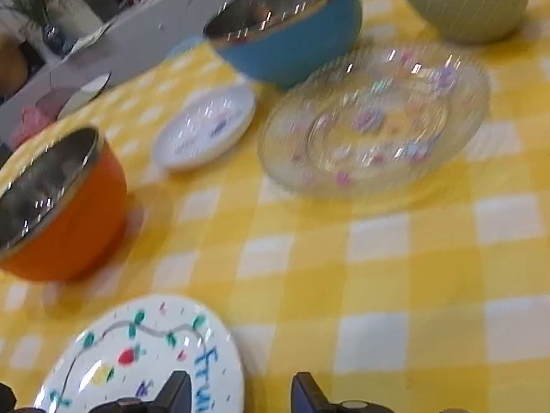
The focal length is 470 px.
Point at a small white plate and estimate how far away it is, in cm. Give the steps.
Pixel: (216, 119)
Endpoints: (156, 162), (254, 95)
Size in pixels = √((254 - 156)² + (162 - 95)²) = 119 px
Physical size ≈ 9.3 cm
Depth = focal length × physical size / size in pixels = 470 × 9.3 / 119 = 36.7 cm
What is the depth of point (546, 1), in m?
0.252
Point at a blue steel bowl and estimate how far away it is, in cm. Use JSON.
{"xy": [298, 21], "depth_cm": 26.9}
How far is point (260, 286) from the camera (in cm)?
23.3
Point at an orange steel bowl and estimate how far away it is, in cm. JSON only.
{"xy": [57, 220], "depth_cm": 26.8}
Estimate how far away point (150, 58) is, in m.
1.741
